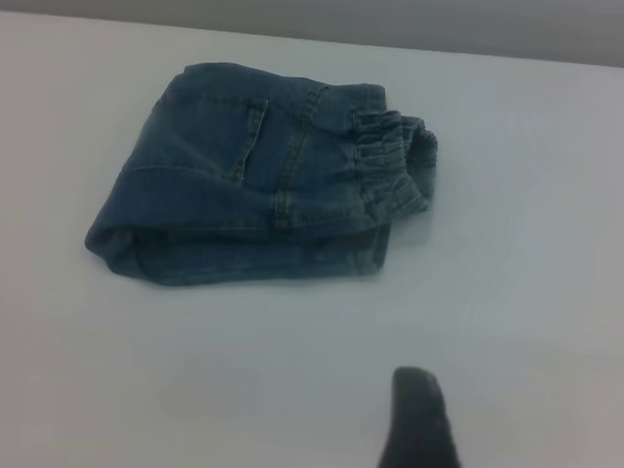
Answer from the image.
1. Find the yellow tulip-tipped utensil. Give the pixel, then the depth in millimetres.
I can't tell, because I don't see any yellow tulip-tipped utensil.
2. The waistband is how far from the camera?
Around 551 mm.
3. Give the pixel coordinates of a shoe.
This image doesn't seem to have a shoe in it.
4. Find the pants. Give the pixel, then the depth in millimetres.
(245, 180), 551 mm
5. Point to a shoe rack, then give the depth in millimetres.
I'd need a view that shows the shoe rack, and this one doesn't.
